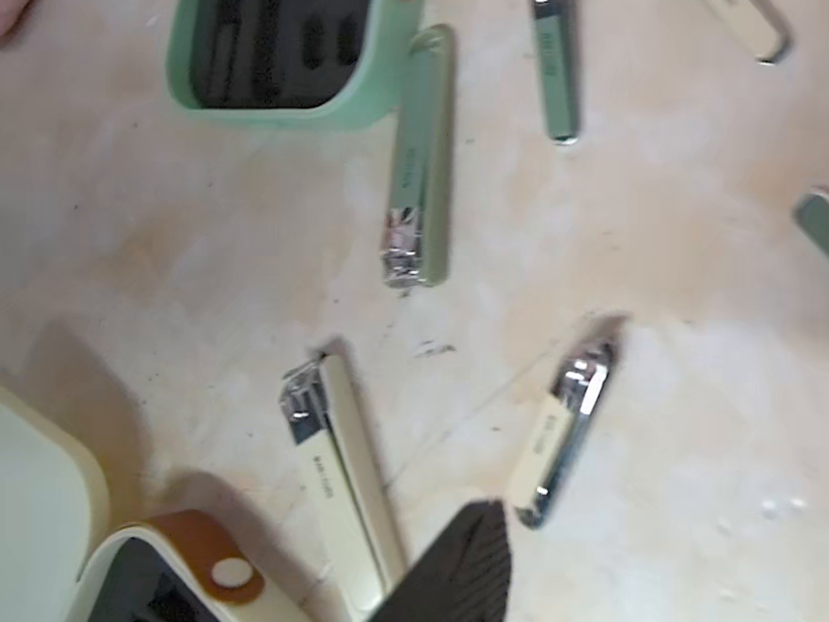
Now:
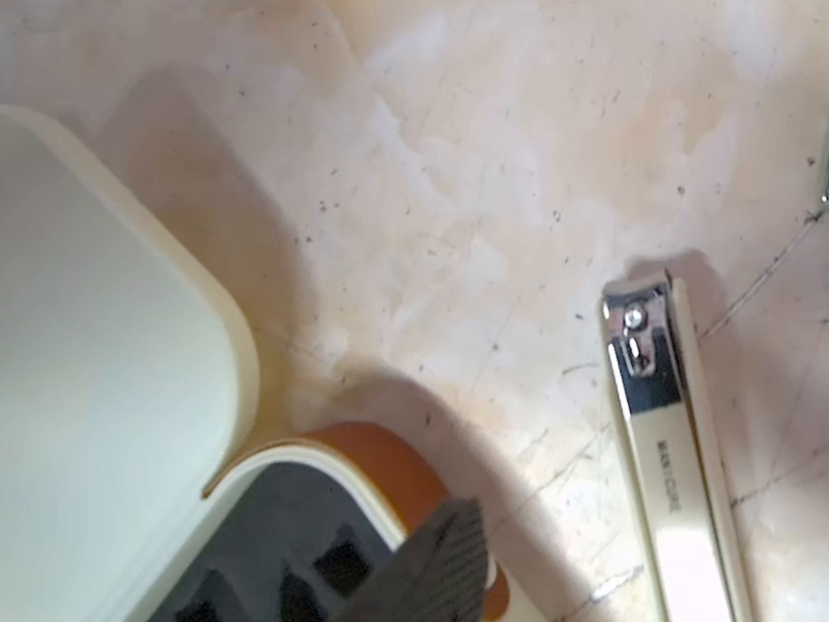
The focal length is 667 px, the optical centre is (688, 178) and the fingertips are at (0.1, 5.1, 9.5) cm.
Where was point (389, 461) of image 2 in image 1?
[186, 525]
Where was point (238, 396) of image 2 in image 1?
[92, 514]
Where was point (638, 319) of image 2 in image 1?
[294, 386]
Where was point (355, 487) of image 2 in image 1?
[160, 544]
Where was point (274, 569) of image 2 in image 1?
[126, 618]
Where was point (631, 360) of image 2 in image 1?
[291, 412]
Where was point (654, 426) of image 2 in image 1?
[310, 448]
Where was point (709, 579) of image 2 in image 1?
[359, 538]
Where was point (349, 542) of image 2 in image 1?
[172, 588]
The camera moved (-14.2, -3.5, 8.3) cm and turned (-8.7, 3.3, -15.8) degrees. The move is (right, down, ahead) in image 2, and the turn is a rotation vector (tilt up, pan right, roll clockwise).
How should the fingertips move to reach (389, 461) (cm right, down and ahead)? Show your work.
Same point in image 1: (186, 525)
Lens distortion: small
Corrected for the turn = (186, 525) rotated by (8.7, -3.3, 15.8) degrees = (88, 269)
Disparity in x = 88 - 389 = -301 px
Pixels from centre = 88 - 688 = -600 px
Depth = (focal length * move right - pixels from centre * move ahead) / disparity = (667 * (-14.2) - (-600) * 8.3) / (-301) = (-9471.4 - (-4980)) / (-301) = -4491.4 / (-301) = 14.9 cm
Right of the camera: about -6.7 cm
Down from the camera: about 5.9 cm
Offset = (right, down, depth) - fingertips = (-6.7, 5.9, 14.9) - (0.1, 5.1, 9.5) = (-6.8, 0.8, 5.4) cm
Would closing now pinch that exact spot? no
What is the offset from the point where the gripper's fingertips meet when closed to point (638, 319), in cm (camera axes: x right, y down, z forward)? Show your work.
Same point in image 1: (294, 386)
Lens distortion: small
Corrected for the turn = (294, 386) rotated by (8.7, -3.3, 15.8) degrees = (221, 166)
Disparity in x = 221 - 638 = -417 px
Pixels from centre = 221 - 688 = -467 px
Depth = (focal length * move right - pixels from centre * move ahead) / disparity = (667 * (-14.2) - (-467) * 8.3) / (-417) = (-9471.4 - (-3876.1)) / (-417) = -5595.3 / (-417) = 13.4 cm
Right of the camera: about -1.0 cm
Down from the camera: about 2.6 cm
Offset = (right, down, depth) - fingertips = (-1.0, 2.6, 13.4) - (0.1, 5.1, 9.5) = (-1.1, -2.5, 3.9) cm
Would closing now pinch that exact spot? no
